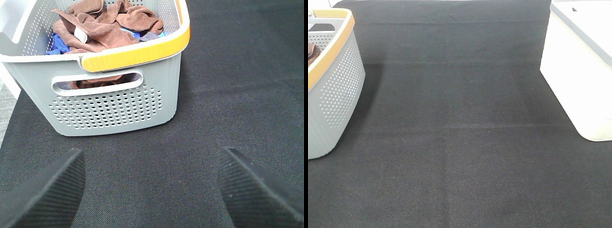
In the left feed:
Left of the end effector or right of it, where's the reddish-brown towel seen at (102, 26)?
Left.
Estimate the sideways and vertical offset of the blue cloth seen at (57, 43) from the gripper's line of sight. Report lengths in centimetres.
18.9 centimeters to the left / 1.6 centimeters up.
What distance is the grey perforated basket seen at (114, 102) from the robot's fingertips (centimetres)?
24.2 centimeters.
